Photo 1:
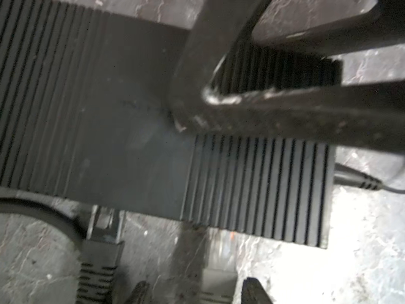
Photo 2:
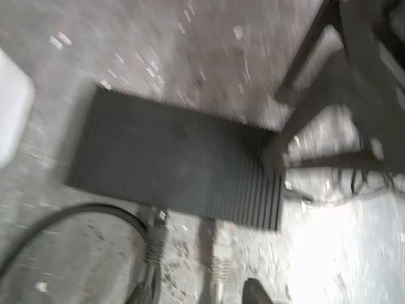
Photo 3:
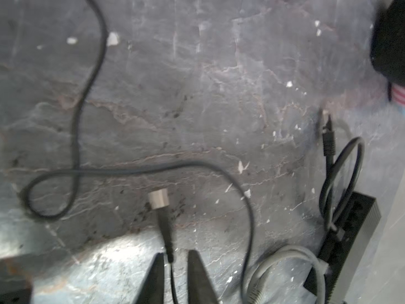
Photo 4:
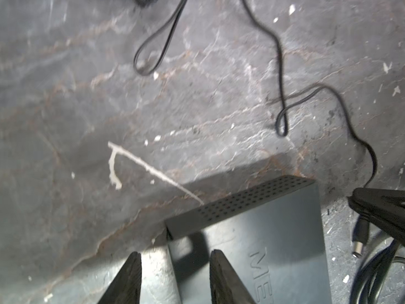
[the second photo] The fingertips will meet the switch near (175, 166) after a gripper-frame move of 1 cm left, 0 cm up and 9 cm forward.
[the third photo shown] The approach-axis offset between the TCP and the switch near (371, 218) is 12 cm.
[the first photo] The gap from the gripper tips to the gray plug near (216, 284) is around 1 cm.
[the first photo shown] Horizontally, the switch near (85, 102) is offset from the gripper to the left.
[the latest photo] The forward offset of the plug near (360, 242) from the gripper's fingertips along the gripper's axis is 3 cm.
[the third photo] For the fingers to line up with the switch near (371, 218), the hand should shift 26 cm right.
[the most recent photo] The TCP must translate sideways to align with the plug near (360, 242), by 13 cm right.
